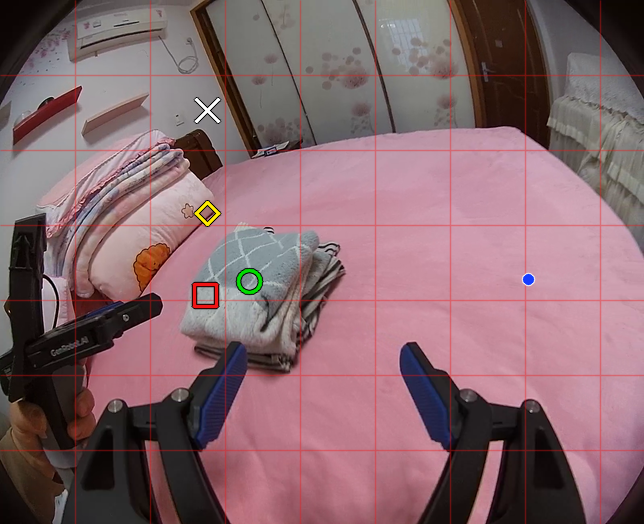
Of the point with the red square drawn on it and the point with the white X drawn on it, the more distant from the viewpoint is the point with the white X drawn on it.
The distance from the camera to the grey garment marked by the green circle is 38 cm.
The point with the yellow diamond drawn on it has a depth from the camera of 98 cm.
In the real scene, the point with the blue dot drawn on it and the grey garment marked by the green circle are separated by 47 cm, point to point.
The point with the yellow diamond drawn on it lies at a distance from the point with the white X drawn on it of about 146 cm.
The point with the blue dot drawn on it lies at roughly 32 cm from the camera.
